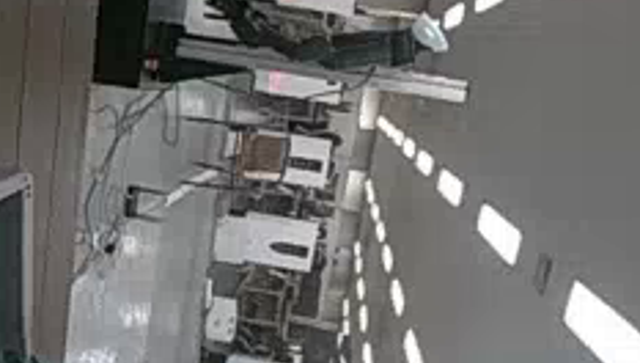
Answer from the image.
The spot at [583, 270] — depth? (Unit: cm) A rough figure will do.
Its depth is about 349 centimetres.
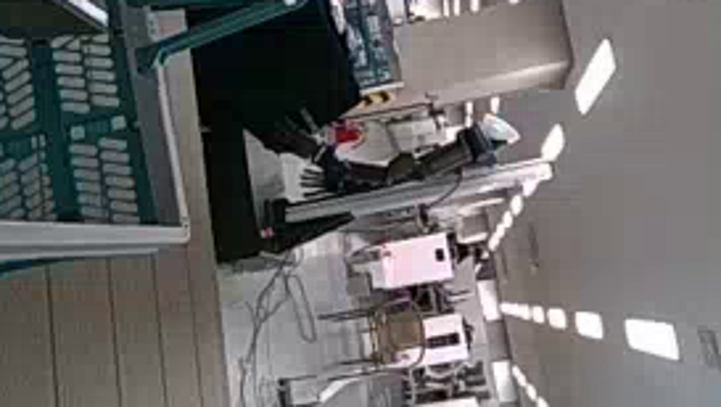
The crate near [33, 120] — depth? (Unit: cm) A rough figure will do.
Its depth is about 43 centimetres.
